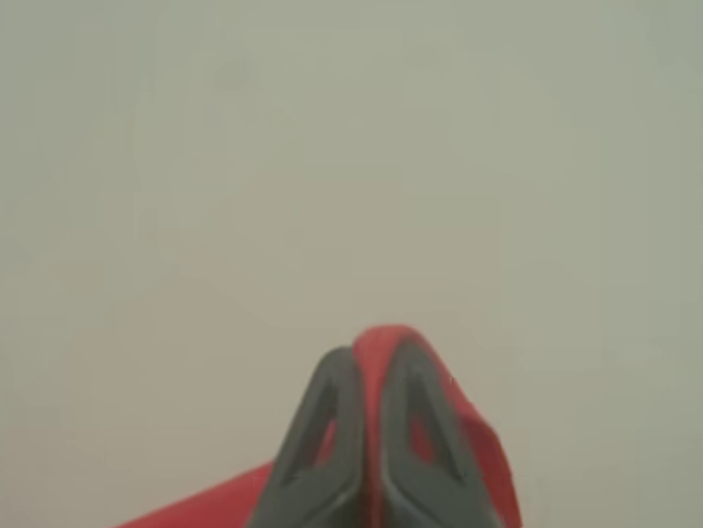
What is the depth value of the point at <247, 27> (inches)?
12.7 inches.

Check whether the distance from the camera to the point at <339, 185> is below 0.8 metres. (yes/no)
Yes.

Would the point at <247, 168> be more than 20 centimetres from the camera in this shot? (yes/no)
Yes.

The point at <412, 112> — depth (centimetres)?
30.6 centimetres.

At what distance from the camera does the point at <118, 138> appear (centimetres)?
34.7 centimetres.

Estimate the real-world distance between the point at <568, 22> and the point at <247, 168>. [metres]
0.140 metres.

